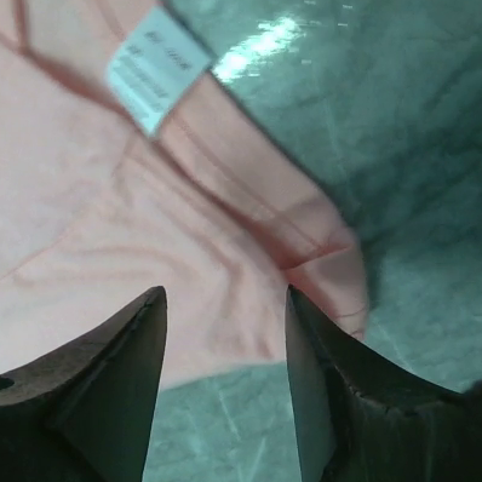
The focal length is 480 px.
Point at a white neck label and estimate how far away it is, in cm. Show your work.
Location: (156, 70)
Endpoints: (124, 106), (187, 31)
Size in pixels = √((187 - 124)² + (106 - 31)²) = 98 px
Real size ≈ 3.3 cm
Distance from the camera = focal length · real size / size in pixels = 480 · 3.3 / 98 = 16.2 cm
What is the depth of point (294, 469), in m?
0.22
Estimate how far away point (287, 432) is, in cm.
21.4
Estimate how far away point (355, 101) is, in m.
0.14
